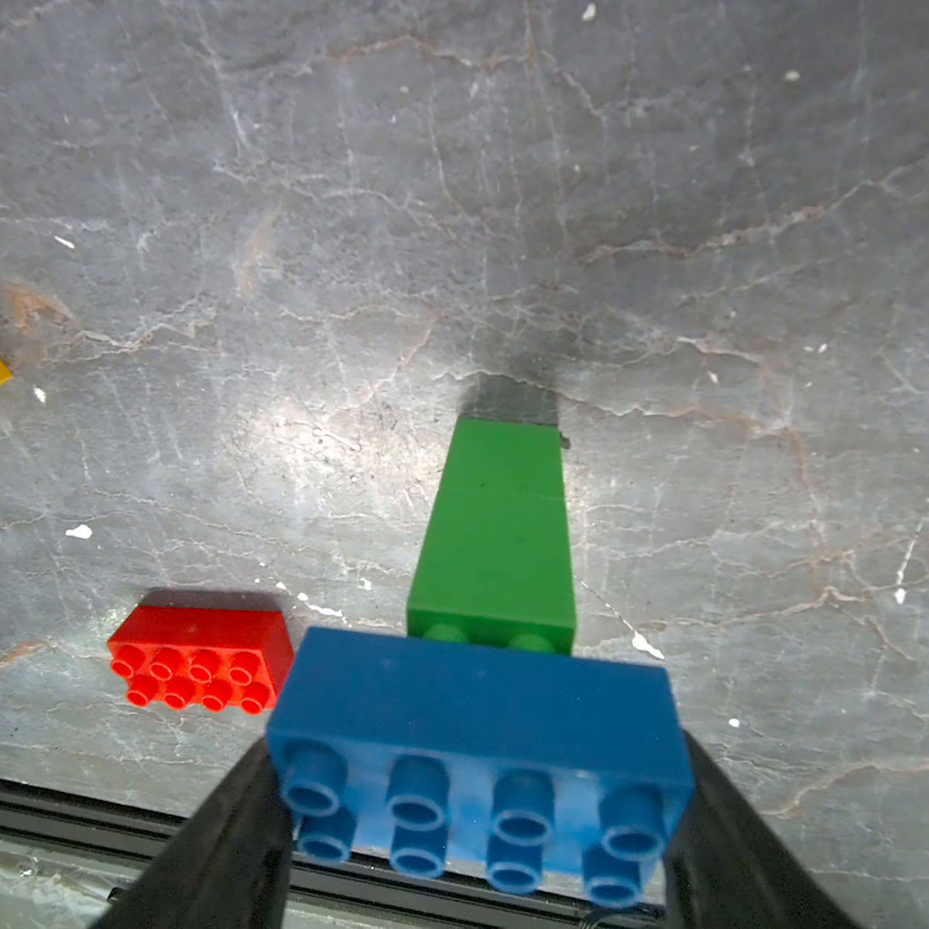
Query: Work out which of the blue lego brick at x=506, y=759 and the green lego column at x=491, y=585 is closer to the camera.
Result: The blue lego brick sits closer.
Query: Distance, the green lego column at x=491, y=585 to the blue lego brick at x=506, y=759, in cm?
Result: They're about 3.2 cm apart.
